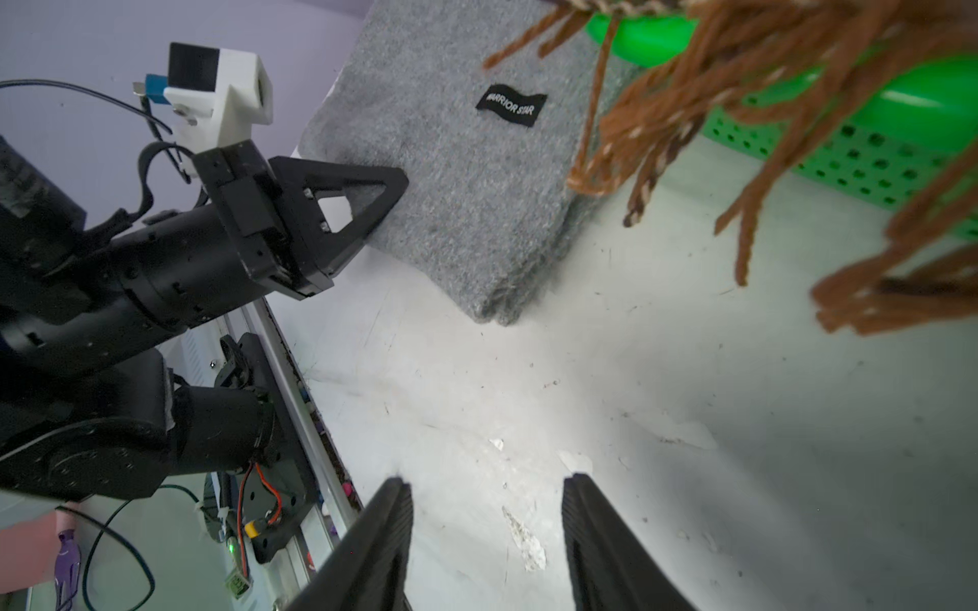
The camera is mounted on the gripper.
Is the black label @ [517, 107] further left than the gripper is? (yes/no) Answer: no
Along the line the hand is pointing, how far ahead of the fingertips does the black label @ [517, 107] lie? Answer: 17.3 centimetres
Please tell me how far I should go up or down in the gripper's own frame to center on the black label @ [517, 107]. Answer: up by 9.4 centimetres
